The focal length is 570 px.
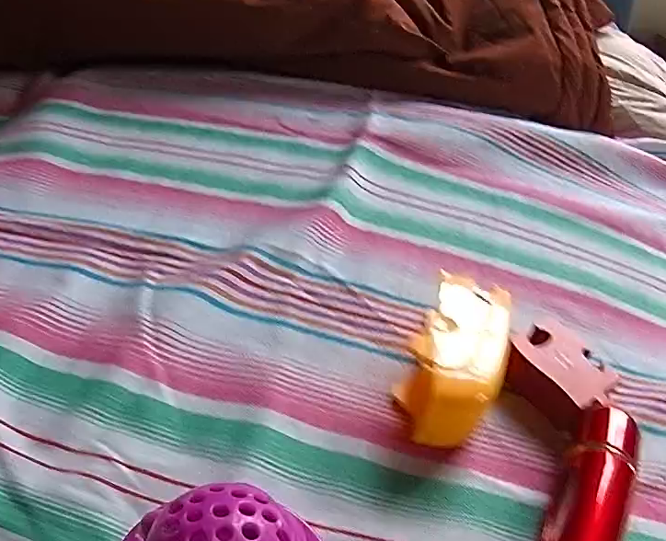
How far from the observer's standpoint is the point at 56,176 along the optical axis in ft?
0.83

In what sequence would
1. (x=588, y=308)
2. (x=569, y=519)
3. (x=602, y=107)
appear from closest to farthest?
1. (x=569, y=519)
2. (x=588, y=308)
3. (x=602, y=107)

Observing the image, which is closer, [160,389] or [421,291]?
[160,389]

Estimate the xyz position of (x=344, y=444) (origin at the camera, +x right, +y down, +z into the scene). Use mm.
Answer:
(4, 52, 163)

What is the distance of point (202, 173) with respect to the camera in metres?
0.27

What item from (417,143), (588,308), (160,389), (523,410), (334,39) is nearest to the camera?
(160,389)

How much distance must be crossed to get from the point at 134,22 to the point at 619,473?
14.17 inches

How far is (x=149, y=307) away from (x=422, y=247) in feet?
0.39

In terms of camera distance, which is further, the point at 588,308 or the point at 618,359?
the point at 588,308

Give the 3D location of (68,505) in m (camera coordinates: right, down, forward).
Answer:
(-0.071, 0.061, 0.130)

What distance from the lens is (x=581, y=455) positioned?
15.5 cm

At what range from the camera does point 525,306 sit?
0.23 m

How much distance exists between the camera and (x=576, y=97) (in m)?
0.40

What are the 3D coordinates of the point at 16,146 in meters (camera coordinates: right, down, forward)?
(-0.165, -0.078, 0.272)

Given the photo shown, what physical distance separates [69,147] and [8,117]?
0.308 ft

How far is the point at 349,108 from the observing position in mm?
341

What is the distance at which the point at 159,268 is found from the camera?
21.0cm

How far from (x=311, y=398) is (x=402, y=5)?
1.041 feet

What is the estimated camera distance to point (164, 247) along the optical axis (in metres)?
0.22

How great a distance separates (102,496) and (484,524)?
0.363 ft

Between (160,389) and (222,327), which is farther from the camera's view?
(222,327)

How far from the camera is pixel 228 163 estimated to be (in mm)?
276

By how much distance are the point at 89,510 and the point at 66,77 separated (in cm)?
32.6
